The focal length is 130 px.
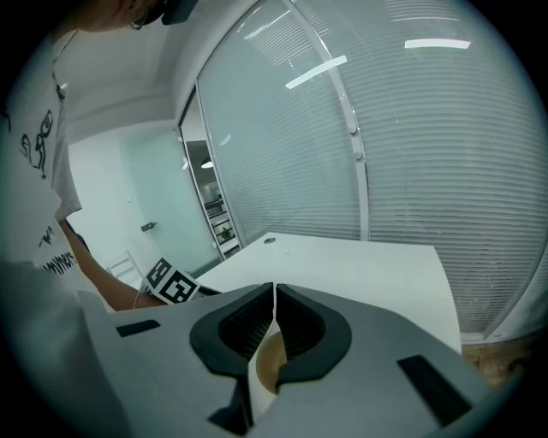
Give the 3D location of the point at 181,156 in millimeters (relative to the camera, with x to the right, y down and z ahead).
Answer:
(-1349, -895, 1531)

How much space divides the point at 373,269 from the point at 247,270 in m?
0.43

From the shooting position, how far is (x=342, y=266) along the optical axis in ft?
1.20

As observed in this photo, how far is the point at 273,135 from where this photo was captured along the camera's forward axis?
621mm

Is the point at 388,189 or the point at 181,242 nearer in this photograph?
the point at 388,189

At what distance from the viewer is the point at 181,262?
61.88 inches

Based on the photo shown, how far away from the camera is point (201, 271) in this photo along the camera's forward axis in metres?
1.77

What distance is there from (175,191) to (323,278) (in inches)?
78.66

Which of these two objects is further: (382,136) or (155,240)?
(155,240)

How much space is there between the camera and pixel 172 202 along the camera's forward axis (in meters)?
1.50

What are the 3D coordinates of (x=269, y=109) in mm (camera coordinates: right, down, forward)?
(-30, -579, 567)

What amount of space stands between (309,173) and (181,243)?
74.31 inches

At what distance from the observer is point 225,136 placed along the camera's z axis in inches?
33.76

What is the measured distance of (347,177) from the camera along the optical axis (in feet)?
1.59

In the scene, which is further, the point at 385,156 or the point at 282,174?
the point at 282,174

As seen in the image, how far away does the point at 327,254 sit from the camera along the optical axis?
444 millimetres

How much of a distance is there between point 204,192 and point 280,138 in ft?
8.14
